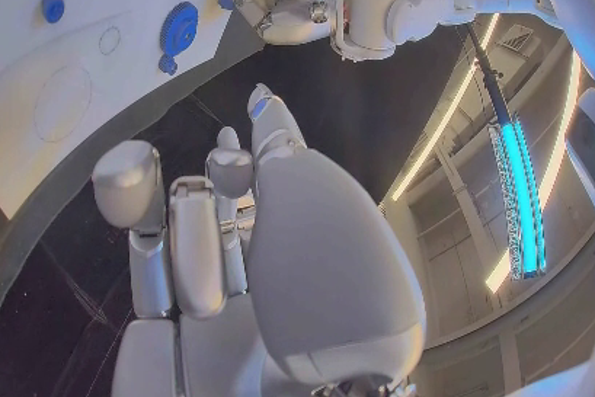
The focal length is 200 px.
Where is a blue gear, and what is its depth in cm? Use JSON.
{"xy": [179, 28], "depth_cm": 19.6}
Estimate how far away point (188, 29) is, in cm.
20.8
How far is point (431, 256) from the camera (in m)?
2.375
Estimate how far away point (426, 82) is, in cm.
104.6
